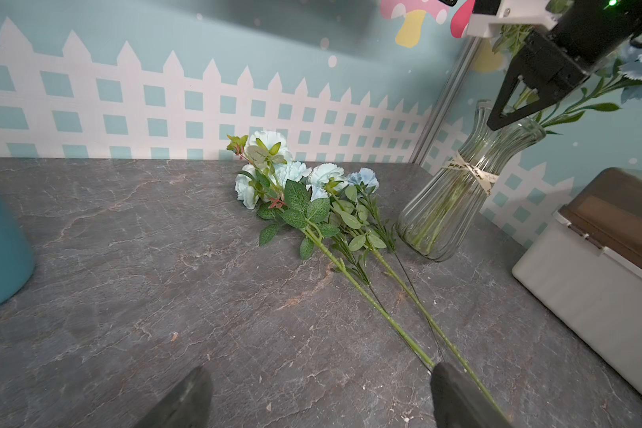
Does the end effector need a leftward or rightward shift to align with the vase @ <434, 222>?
Right, as far as I can tell.
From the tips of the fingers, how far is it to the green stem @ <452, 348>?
My estimate: 12.2 in.
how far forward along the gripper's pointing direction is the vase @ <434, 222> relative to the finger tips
Approximately 13.3 in.
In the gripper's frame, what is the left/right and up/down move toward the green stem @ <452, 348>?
Move 6.6 in to the right and 7.5 in down.
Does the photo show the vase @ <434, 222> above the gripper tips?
Yes.
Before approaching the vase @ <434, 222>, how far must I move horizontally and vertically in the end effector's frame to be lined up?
The in-plane displacement from the gripper axis to the vase @ <434, 222> amounts to 7.4 in to the right and 3.9 in down.
